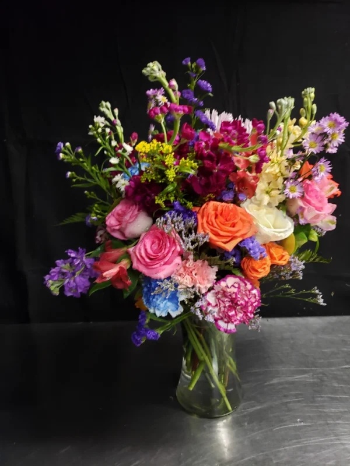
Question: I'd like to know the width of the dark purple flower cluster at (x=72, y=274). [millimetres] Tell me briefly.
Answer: 76 millimetres wide.

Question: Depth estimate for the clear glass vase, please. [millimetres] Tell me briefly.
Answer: It's about 929 millimetres away.

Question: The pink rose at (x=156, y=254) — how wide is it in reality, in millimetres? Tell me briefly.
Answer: Somewhere near 68 millimetres.

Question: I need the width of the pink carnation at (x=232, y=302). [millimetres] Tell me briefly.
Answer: About 67 millimetres across.

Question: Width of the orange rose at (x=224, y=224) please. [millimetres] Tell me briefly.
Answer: I'd put it at 76 millimetres.

